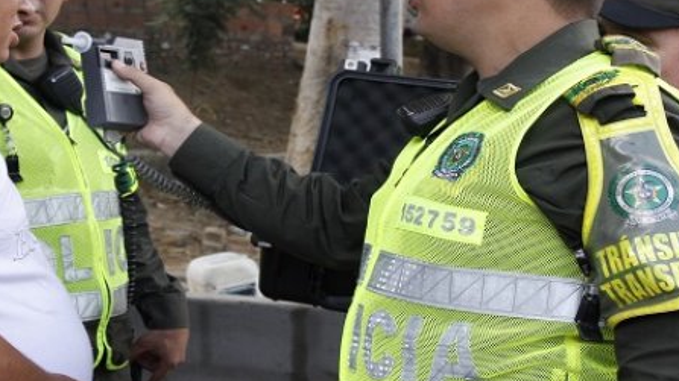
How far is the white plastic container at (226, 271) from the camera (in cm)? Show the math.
Opposite edges: (185, 273), (258, 274)
True span ≈ 30.8 cm
Apparent span = √((258 − 185)² + (274 − 273)²) = 73 px
Focal length ≈ 1330 px
Distance from the camera = focal length × true span ÷ apparent span = 1330 × 30.8 ÷ 73 = 561.2 cm
